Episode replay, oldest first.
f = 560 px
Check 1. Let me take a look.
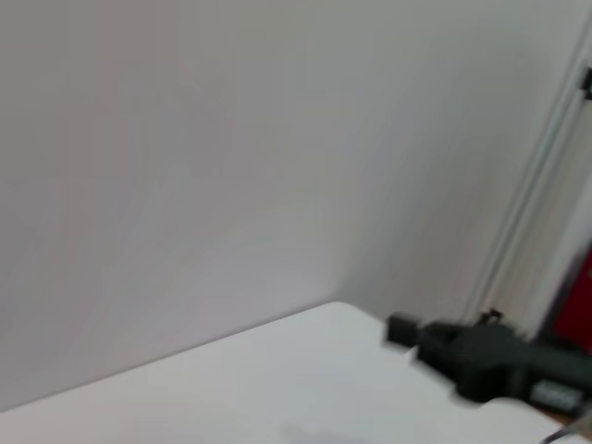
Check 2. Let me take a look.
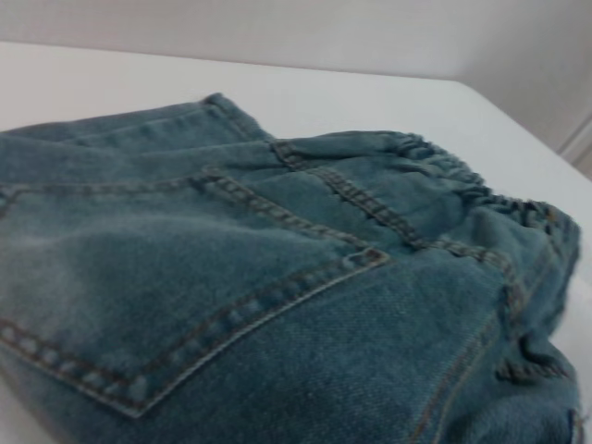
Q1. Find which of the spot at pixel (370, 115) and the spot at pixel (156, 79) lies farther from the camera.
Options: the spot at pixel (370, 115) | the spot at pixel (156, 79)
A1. the spot at pixel (370, 115)

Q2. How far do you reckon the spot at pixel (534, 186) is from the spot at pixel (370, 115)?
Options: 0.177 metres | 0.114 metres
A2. 0.177 metres

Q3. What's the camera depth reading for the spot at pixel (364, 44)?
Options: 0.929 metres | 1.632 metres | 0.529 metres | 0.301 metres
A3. 0.529 metres

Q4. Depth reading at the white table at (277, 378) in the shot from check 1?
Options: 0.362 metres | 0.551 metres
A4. 0.551 metres

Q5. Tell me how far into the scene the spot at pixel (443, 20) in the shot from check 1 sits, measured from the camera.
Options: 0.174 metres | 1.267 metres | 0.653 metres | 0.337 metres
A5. 0.653 metres

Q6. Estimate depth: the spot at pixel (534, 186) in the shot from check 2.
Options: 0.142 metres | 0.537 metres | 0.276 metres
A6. 0.537 metres

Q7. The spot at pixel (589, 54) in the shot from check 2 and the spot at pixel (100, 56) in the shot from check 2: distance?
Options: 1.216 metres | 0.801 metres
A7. 0.801 metres

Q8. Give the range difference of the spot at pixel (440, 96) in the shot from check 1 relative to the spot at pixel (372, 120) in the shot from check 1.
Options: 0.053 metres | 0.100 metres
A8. 0.100 metres

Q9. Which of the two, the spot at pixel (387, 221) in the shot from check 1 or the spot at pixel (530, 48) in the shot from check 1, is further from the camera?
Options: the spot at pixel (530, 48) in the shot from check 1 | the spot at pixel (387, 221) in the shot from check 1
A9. the spot at pixel (530, 48) in the shot from check 1

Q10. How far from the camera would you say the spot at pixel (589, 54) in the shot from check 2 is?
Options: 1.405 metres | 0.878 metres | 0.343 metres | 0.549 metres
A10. 0.878 metres

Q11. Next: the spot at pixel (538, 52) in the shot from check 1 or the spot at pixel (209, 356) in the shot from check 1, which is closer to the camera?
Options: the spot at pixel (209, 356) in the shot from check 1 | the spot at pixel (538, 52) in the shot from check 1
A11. the spot at pixel (209, 356) in the shot from check 1

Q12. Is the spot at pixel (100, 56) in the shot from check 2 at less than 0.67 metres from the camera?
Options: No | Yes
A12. Yes

